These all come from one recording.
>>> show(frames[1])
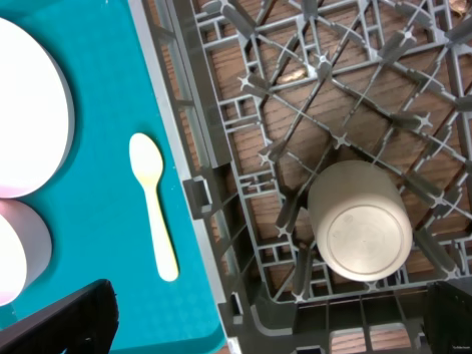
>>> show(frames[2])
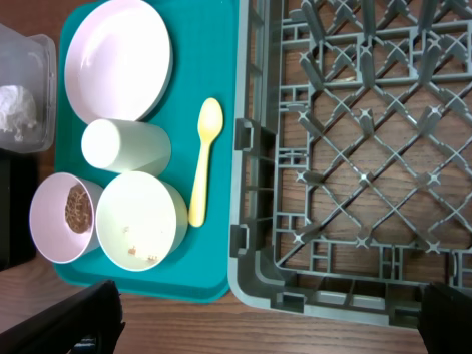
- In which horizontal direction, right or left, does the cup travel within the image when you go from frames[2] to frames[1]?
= right
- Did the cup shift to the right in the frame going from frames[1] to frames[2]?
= no
